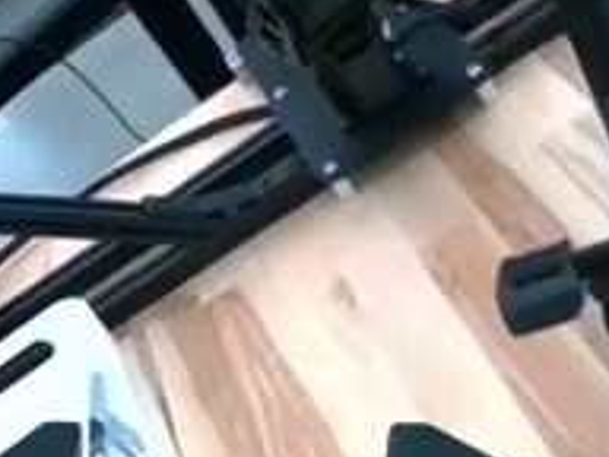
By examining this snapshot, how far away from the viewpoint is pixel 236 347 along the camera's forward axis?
0.647 m

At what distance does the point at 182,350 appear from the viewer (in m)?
0.668

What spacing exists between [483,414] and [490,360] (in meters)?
0.032

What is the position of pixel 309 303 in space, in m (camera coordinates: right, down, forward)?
(0.001, 0.047, 0.642)

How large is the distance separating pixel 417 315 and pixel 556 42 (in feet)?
0.704

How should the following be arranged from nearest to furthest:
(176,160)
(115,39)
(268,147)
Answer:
(268,147)
(176,160)
(115,39)

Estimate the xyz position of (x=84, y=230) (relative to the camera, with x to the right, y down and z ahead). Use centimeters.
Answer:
(-14.5, 0.1, 66.1)

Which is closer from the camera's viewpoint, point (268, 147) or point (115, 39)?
point (268, 147)

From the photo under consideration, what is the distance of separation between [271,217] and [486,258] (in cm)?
16.6

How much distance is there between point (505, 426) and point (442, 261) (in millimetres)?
122

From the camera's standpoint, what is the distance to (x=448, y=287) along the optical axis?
0.599m

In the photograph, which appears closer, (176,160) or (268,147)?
(268,147)

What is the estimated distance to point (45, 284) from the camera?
74.8 centimetres

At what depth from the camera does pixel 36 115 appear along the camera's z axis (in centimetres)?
101.5

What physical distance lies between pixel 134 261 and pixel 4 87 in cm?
34.8

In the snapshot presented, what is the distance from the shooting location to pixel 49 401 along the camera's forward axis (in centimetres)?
63.8

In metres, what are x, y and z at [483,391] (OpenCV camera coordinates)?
(0.089, 0.084, 0.542)

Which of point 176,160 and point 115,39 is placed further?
point 115,39

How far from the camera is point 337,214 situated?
0.683m

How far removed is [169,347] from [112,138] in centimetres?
36.1

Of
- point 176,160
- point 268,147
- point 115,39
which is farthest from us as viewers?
point 115,39

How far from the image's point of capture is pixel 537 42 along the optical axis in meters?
0.698

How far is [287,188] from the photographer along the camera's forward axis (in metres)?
0.702
